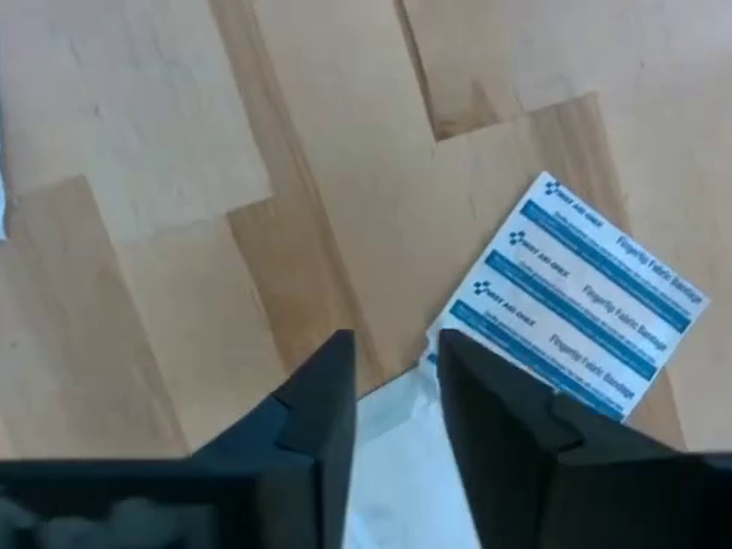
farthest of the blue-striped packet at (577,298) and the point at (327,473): The blue-striped packet at (577,298)
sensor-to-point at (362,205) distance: 12.8 cm
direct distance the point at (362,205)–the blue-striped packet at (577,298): 6.3 cm
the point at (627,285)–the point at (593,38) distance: 6.5 cm
